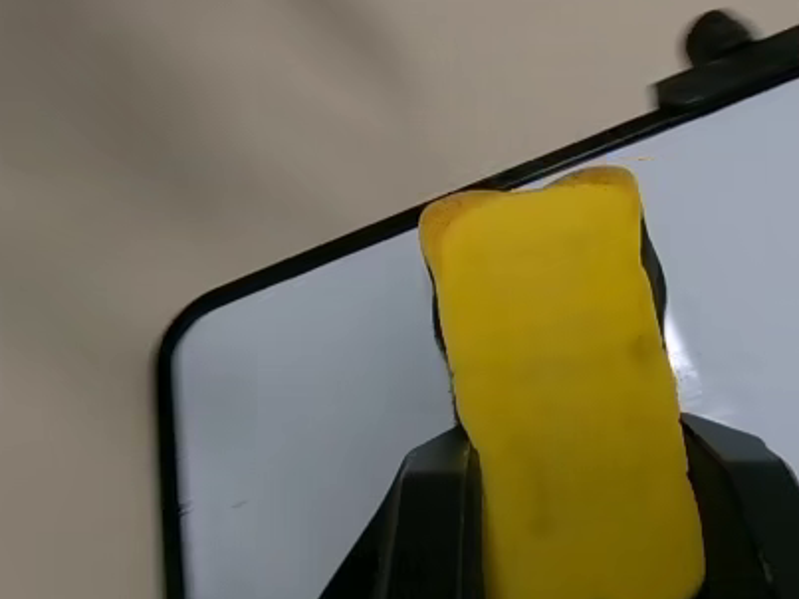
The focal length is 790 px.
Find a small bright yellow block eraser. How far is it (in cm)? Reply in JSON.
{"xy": [566, 401], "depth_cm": 8.9}
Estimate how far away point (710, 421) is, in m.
0.101
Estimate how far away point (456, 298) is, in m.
0.096
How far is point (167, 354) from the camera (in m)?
0.127
